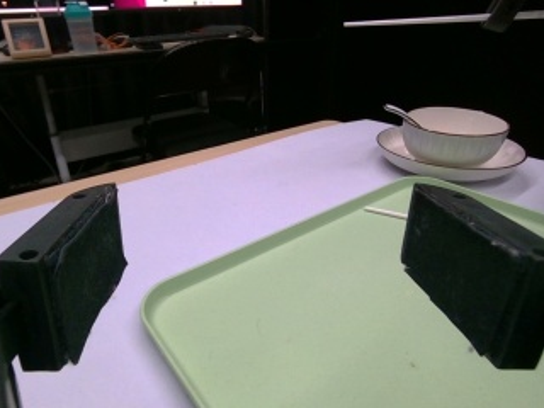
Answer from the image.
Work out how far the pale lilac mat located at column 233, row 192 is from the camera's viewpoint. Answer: 45.3 centimetres
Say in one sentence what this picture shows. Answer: Two dark gripper jaws are held over a table with a light green tray and a white bowl on a saucer.
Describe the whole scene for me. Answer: A pale green tray lies on a table with a whitish-lilac surface, with a thin white stick on it and two dark gripper jaws in front. A white bowl with a spoon sits on a saucer toward the back right. In the dim background there is a dark chair and a desk holding a framed picture and a bottle.
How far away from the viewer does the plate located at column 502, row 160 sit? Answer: 49.9 centimetres
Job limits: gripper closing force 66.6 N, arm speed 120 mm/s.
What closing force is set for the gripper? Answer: 66.6 N
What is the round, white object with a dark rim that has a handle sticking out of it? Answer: It is a bowl with a spoon in it.
